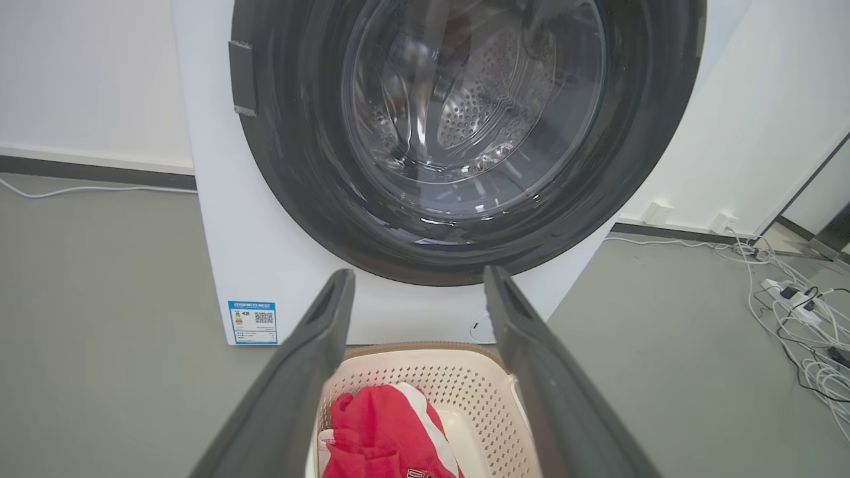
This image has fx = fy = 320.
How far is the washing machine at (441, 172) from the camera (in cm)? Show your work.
Real span ≈ 53.4 cm
Opposite edges: (195, 172), (649, 172)
Apparent span = 649 − 195 = 454 px
Distance = focal length × real span ÷ apparent span = 320 × 53.4 ÷ 454 = 37.6 cm
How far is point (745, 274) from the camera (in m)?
1.089
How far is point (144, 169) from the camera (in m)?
0.874
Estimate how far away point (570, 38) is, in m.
0.348
